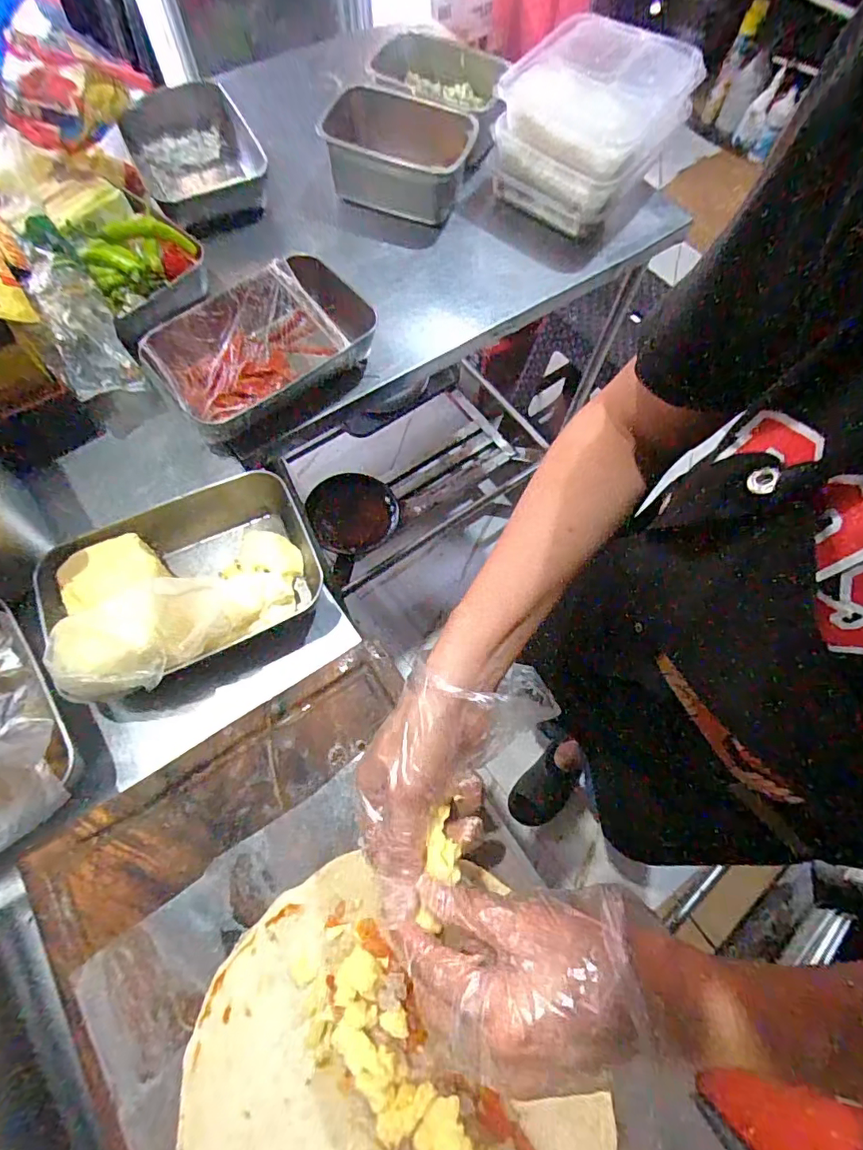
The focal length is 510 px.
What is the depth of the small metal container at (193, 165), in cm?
71.5
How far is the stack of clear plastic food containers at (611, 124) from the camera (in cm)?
67.5
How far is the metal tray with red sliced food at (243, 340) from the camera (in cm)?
56.2
